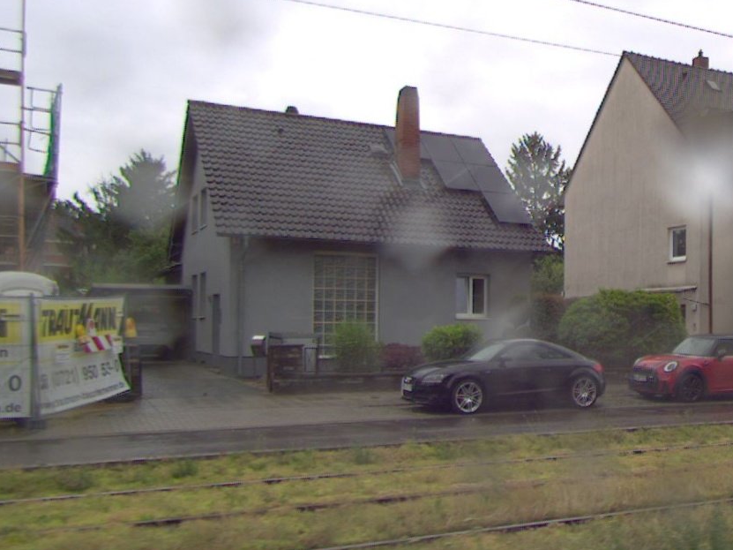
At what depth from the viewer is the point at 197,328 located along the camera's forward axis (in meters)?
28.5

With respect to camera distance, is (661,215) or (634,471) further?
(661,215)

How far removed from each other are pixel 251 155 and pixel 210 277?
3.56 meters

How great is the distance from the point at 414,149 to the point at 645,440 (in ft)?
59.6

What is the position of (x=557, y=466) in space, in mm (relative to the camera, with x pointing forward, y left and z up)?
(8974, -2004, -1956)

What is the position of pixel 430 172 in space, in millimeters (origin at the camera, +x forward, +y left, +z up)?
(28118, -2067, 3136)

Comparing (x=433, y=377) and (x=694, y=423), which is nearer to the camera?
(x=694, y=423)

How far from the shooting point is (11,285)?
16.7m

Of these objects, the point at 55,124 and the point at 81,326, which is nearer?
the point at 81,326

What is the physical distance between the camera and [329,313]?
24951mm

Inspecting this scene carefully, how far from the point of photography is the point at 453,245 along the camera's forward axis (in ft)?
85.4

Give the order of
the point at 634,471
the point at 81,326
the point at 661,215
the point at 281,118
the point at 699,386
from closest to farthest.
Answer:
the point at 634,471 → the point at 81,326 → the point at 699,386 → the point at 281,118 → the point at 661,215

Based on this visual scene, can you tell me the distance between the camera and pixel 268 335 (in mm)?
20093

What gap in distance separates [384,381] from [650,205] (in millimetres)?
16187

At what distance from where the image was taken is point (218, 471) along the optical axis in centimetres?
931

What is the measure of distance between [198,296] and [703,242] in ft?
55.4

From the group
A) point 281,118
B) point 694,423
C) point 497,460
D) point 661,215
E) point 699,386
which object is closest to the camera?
point 497,460

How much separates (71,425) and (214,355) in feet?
41.1

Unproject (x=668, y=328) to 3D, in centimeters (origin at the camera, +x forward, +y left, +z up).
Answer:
(2273, -819, -139)

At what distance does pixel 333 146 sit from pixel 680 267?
12.6 meters

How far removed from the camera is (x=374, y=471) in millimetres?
9047

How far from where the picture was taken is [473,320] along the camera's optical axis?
21.4 meters

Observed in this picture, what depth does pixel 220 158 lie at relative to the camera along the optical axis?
25.8 metres
